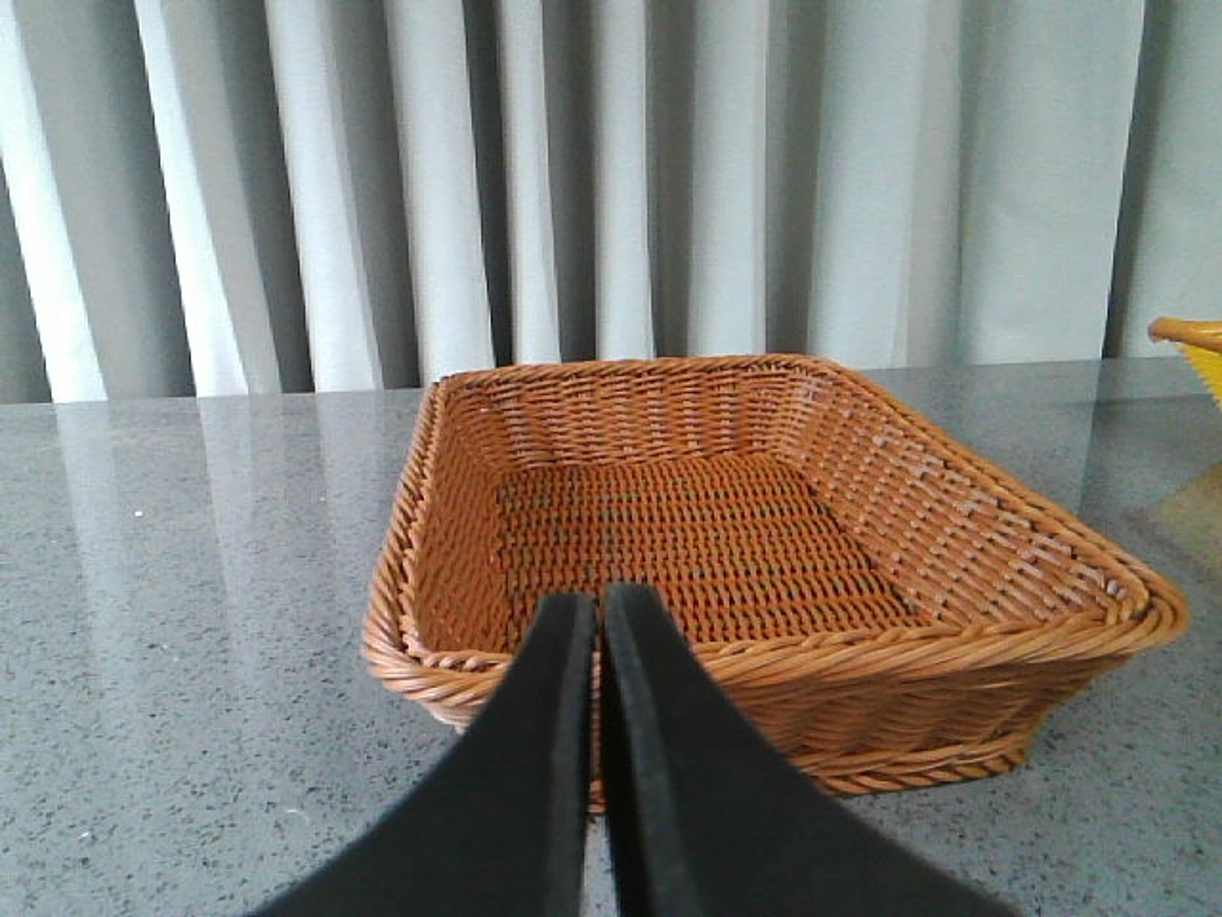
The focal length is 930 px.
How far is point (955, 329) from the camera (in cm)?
80.7
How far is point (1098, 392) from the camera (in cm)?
71.7
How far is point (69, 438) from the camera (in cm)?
65.0
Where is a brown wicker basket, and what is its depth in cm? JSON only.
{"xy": [762, 661], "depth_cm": 24.4}
